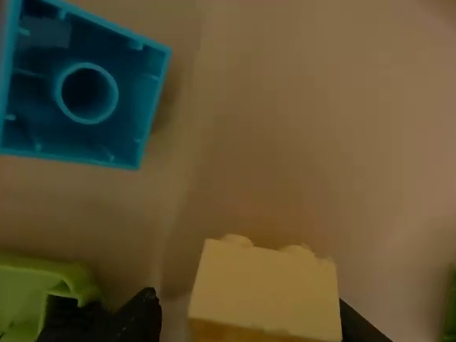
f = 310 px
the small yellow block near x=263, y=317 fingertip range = 3 centimeters
